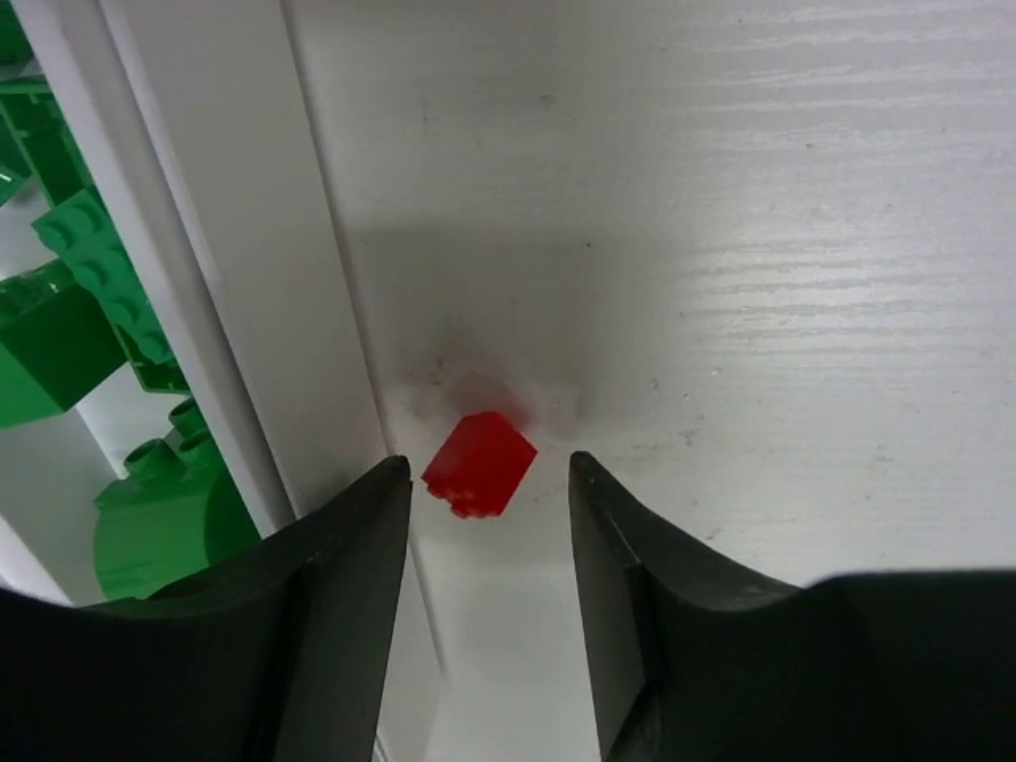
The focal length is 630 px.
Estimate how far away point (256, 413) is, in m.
0.110
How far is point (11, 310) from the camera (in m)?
0.119
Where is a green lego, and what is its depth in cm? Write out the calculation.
Location: (61, 350)
Edges: (18, 276), (69, 408)
Apparent size = sqrt((69 - 18)^2 + (408 - 276)^2) = 142 px
Actual size: about 2.9 cm
Depth = focal length * actual size / apparent size = 630 * 2.9 / 142 = 12.9 cm
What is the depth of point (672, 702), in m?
0.061
